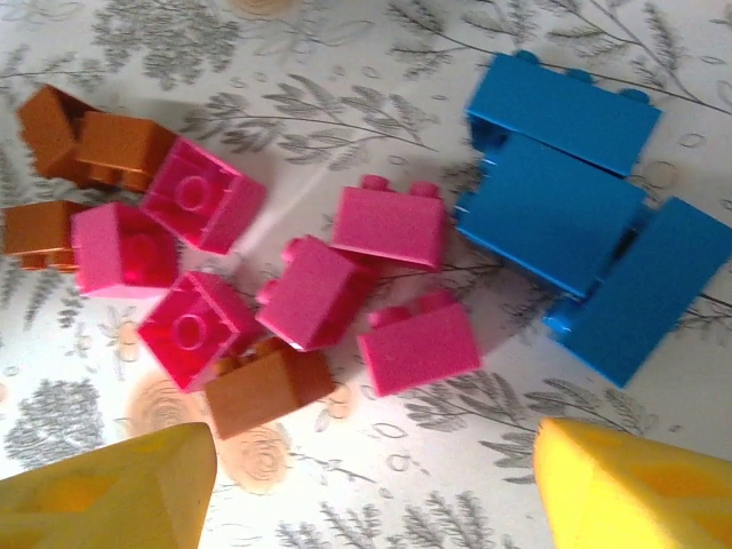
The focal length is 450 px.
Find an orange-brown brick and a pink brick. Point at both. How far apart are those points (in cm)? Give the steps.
Orange-brown brick: at (265, 389), depth ≈ 13.7 cm
Pink brick: at (418, 343), depth ≈ 12.7 cm
Gap across the image ≈ 4.8 cm
Depth gap = 13.7 - 12.7 = 1.0 cm
Total distance = √(gap across the image² + depth gap²) = √(4.8² + 1.0²) = 4.9 cm
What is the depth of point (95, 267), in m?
0.16
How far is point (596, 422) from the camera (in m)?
0.14
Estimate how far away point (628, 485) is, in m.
0.06
